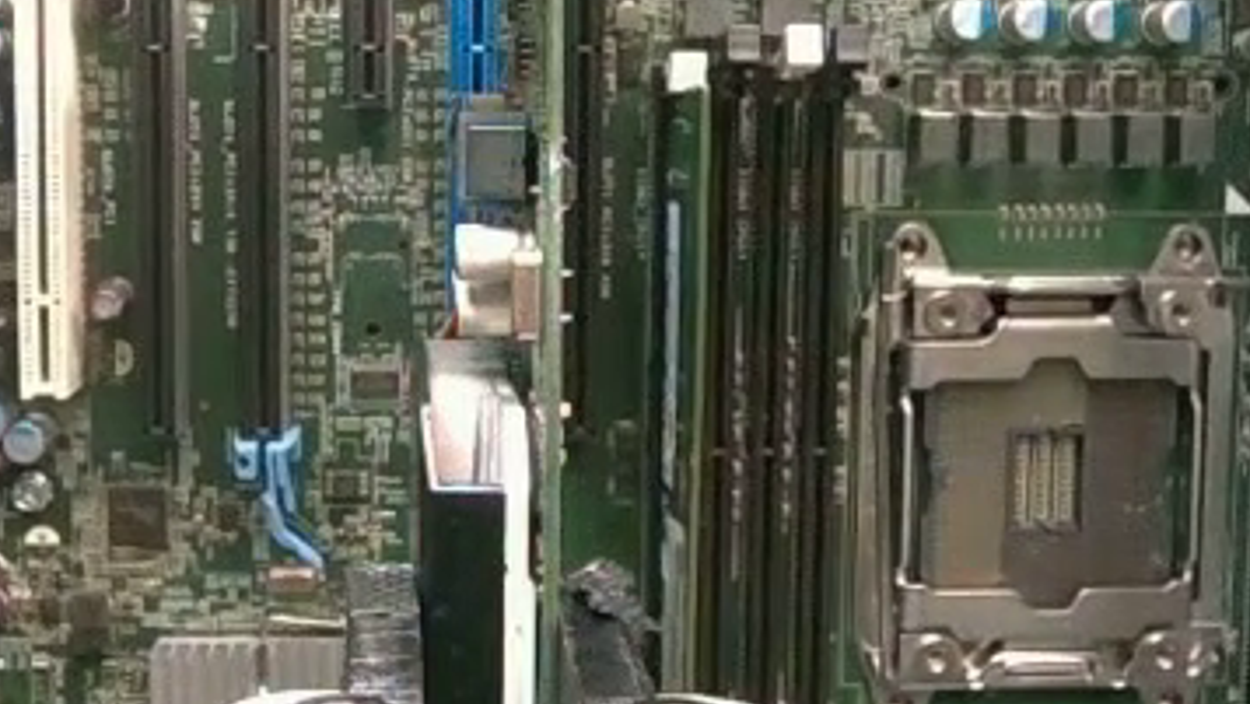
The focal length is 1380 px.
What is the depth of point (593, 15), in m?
0.262
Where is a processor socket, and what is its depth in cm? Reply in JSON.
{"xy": [1041, 492], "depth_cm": 27.5}
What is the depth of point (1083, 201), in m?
0.273
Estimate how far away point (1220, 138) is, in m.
0.273
